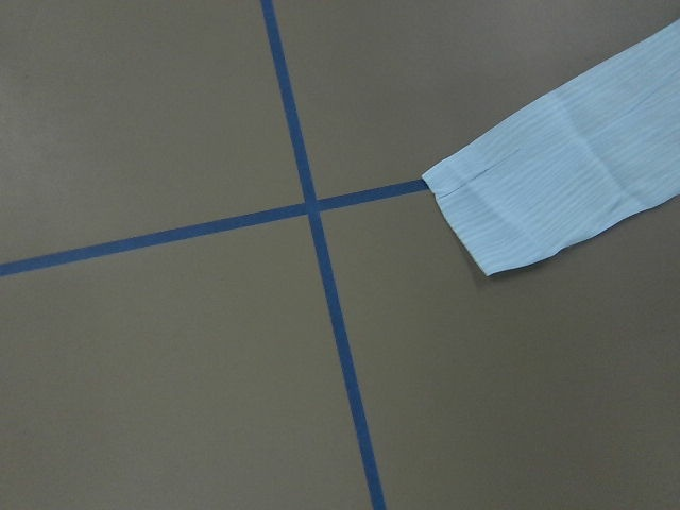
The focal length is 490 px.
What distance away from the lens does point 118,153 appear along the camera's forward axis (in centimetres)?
40.1

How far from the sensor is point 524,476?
37.9 cm

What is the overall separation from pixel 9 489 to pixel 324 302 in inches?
11.13

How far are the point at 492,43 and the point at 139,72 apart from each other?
0.964ft

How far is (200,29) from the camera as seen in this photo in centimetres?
41.1

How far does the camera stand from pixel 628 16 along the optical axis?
0.415m

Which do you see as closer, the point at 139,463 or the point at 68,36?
the point at 139,463

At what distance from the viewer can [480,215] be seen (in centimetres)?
38.7

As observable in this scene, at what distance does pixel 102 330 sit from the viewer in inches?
15.21

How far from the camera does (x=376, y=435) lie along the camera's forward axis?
381 mm

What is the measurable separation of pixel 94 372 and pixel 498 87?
397 millimetres

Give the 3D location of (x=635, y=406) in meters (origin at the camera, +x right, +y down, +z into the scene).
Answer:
(0.231, 0.116, 0.384)

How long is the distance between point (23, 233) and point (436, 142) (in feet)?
1.112

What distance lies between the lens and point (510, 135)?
1.290 ft

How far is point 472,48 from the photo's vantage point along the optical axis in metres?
0.412

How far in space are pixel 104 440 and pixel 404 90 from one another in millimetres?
364

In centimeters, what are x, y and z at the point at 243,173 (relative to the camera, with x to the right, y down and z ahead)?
(-7.8, -6.8, 39.9)

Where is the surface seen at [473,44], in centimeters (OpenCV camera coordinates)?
(11.1, -17.8, 41.2)

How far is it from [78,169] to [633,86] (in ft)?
1.498
